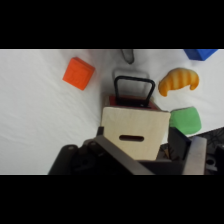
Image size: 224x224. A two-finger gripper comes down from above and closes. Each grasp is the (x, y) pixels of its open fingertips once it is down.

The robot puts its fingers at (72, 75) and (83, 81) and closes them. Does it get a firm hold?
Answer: No

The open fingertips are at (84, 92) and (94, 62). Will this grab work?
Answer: Yes

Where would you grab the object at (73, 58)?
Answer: [[66, 64], [94, 81]]

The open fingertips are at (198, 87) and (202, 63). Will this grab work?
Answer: No

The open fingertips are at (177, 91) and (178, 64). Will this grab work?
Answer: Yes

